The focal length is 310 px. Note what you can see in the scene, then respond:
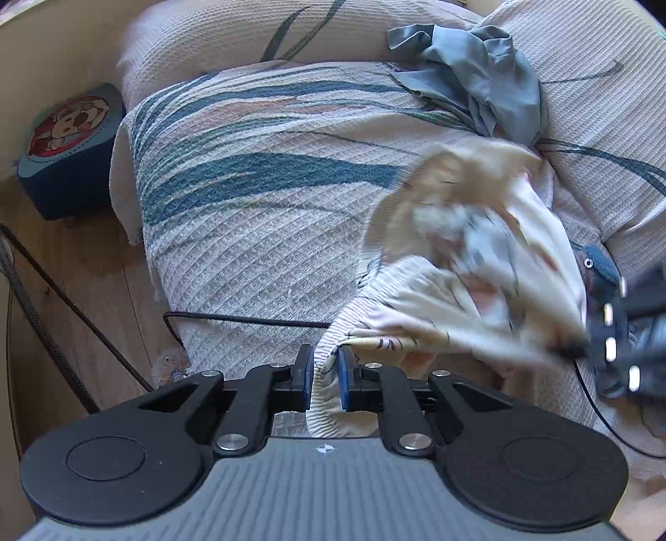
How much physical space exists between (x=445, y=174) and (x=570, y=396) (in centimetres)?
29.3

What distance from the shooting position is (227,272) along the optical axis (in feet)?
0.709

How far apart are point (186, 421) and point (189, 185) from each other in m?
0.220

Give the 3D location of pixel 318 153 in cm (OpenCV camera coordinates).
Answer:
(-0.6, -11.2, 26.1)

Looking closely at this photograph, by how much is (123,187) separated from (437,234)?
42.9 centimetres

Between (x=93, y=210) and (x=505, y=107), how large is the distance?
87.5 centimetres

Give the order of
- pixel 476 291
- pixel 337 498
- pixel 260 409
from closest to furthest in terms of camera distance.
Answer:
pixel 337 498 → pixel 260 409 → pixel 476 291

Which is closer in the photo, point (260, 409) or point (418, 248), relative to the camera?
point (260, 409)

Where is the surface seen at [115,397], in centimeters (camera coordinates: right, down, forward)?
(-40.1, 22.4, 46.9)

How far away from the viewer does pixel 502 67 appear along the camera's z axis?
35.9 centimetres

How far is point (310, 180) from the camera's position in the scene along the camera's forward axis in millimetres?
246

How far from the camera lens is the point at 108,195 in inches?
21.10

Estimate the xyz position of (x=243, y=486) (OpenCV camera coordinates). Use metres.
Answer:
(-0.015, 0.037, 0.046)

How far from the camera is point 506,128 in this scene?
35.3 centimetres

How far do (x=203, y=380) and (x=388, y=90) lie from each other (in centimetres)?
41.7

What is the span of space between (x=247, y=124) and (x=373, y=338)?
22.6 cm

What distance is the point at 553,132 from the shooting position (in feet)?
1.225

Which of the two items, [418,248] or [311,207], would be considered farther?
[311,207]

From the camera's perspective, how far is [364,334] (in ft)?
0.532

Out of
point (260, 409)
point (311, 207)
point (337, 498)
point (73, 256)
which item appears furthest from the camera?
point (73, 256)

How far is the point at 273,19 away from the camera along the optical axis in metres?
0.331

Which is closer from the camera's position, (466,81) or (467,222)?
(467,222)

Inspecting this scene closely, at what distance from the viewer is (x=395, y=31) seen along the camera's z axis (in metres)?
0.404
